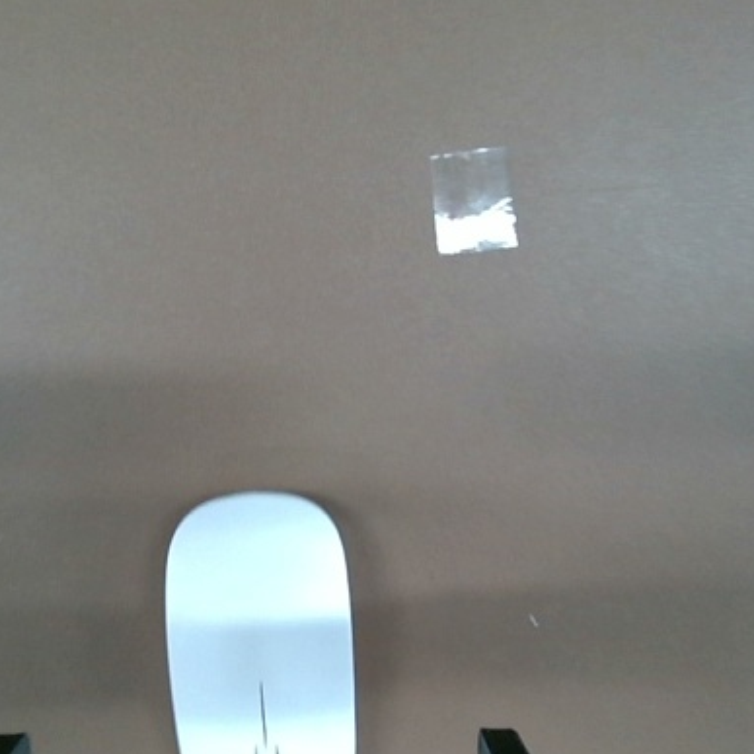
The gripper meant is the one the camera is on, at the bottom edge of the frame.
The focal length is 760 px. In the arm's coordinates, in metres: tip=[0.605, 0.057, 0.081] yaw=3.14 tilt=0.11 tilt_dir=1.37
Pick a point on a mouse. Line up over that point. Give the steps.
Mouse: pixel (258, 657)
Going straight down, the gripper lands at: (279, 601)
Error right in the picture ~ -0.008 m
Error up in the picture ~ -0.020 m
Picture right, in the arm's axes = (cos(yaw), sin(yaw)) = (cos(3.14), sin(3.14)) = (-1.000, 0.002)
Picture up, in the arm's axes = (-sin(yaw), cos(yaw)) = (-0.002, -1.000)
Move = error right * picture right + error up * picture up = -0.008 * (-1.000, 0.002) + (-0.020) * (-0.002, -1.000) = (0.008, 0.020) m
Goal = tip + move = (0.605, 0.057) + (0.008, 0.020) = (0.613, 0.077) m
Distance to move = sqrt(0.008**2 + 0.020**2) = 0.022 m
Lined up before the move (within 0.02 m)? 0.022 >= 0.02, so no
